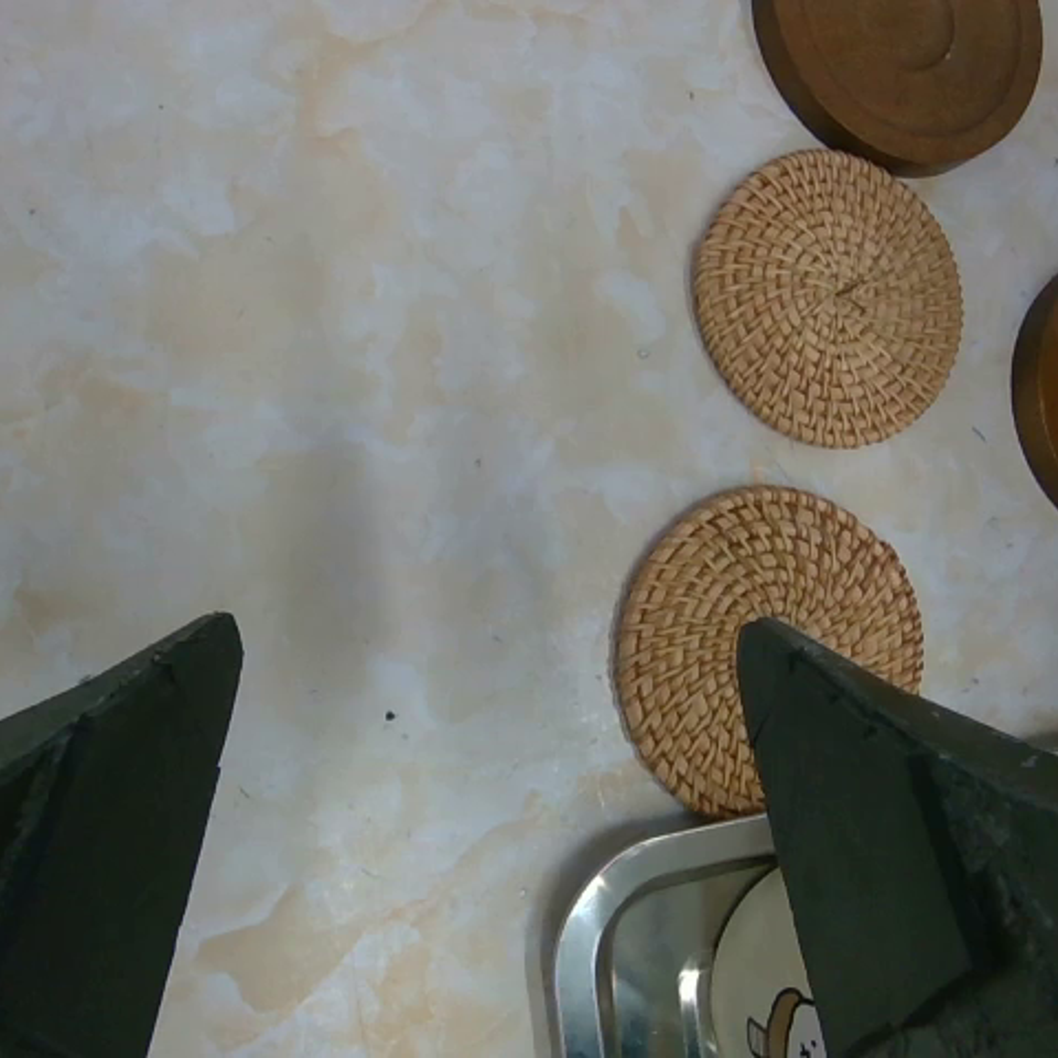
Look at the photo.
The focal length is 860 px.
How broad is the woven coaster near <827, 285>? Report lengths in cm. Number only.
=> 9.6
